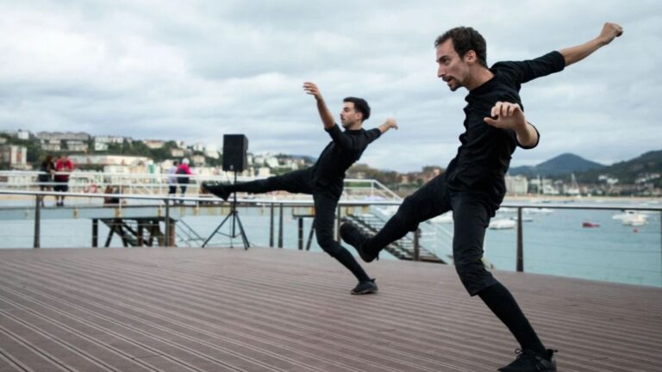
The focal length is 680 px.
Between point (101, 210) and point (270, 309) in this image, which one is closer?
point (270, 309)

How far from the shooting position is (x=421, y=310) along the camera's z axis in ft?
14.8

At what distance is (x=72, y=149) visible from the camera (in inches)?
1321

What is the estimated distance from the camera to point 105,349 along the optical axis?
3.05m

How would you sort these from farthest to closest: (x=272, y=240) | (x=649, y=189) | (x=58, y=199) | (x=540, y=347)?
1. (x=58, y=199)
2. (x=649, y=189)
3. (x=272, y=240)
4. (x=540, y=347)

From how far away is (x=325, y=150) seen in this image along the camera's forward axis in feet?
18.6

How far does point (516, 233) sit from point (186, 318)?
15.8ft

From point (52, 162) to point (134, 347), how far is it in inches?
701

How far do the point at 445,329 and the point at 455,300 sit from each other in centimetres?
127

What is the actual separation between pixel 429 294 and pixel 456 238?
2567mm

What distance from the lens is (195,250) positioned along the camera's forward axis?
407 inches

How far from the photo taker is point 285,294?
5.25m

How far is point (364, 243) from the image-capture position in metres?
3.89

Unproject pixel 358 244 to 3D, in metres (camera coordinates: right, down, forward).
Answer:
(0.16, 0.34, 3.96)

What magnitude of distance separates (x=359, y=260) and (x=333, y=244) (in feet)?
14.5

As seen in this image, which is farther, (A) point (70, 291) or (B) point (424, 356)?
(A) point (70, 291)

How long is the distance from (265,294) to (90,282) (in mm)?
1546

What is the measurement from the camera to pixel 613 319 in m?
4.26

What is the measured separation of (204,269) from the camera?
706 centimetres

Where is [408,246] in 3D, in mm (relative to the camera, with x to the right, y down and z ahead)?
(1889, 1488, 16750)

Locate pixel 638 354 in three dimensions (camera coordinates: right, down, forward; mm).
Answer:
(1429, 784, 3182)

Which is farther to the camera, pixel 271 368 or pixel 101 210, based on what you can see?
pixel 101 210

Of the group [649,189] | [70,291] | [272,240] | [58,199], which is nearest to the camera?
[70,291]
